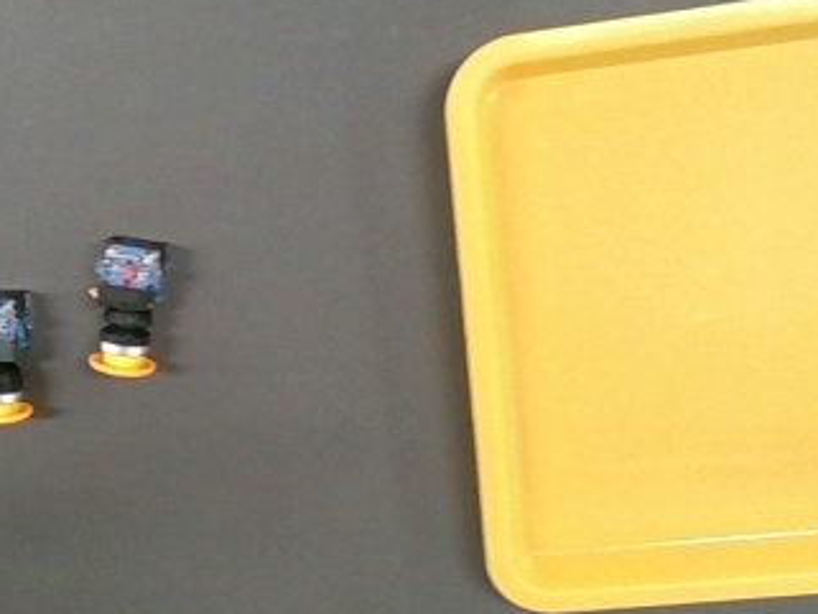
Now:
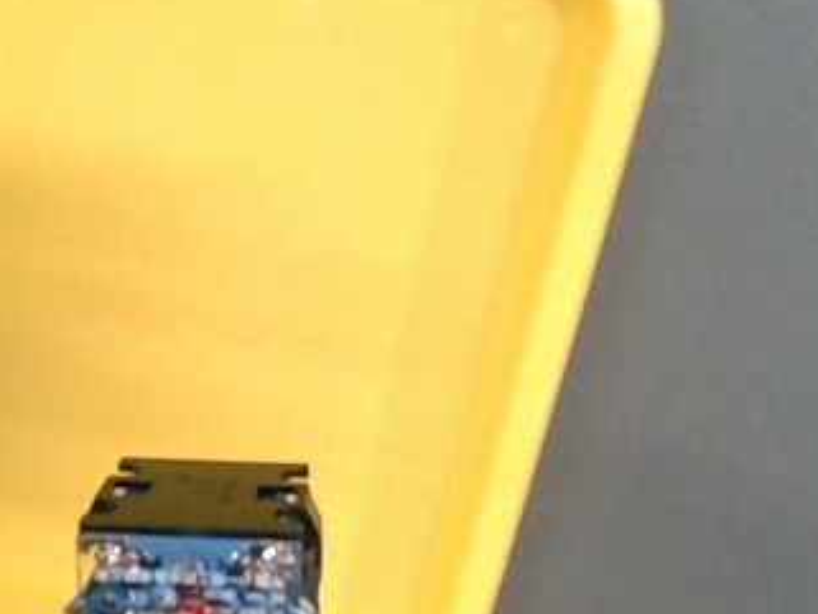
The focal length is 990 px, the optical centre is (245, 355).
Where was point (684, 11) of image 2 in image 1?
out of view
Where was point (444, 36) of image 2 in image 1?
out of view
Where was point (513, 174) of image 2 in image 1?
out of view
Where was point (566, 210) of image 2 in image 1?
out of view
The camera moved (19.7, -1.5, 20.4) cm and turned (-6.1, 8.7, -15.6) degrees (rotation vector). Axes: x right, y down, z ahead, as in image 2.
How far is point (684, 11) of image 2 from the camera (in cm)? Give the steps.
In image 1: out of view, so can't triangulate
Depth by eye ~ 32.8 cm
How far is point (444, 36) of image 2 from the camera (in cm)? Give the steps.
In image 1: out of view, so can't triangulate
Depth by eye ~ 33.5 cm
